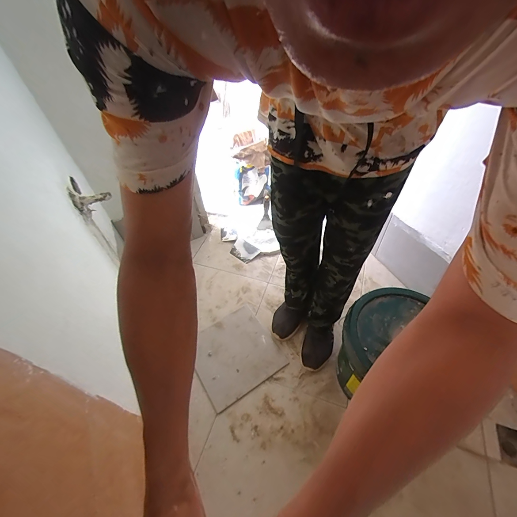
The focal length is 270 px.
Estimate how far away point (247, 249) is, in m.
1.367
